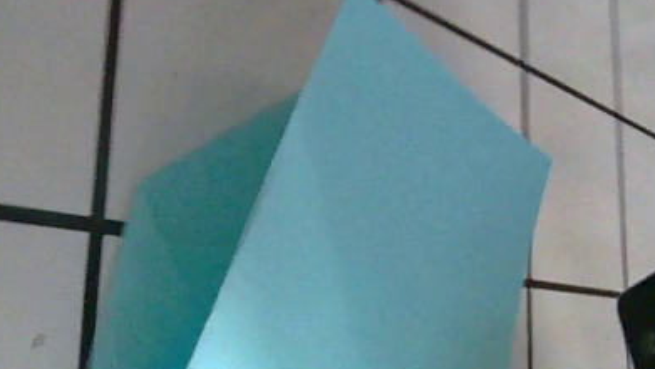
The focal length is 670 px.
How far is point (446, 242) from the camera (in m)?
0.183
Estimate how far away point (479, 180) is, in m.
0.192
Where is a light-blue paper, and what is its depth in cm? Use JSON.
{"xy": [310, 307], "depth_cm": 15.4}
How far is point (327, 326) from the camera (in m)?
0.157
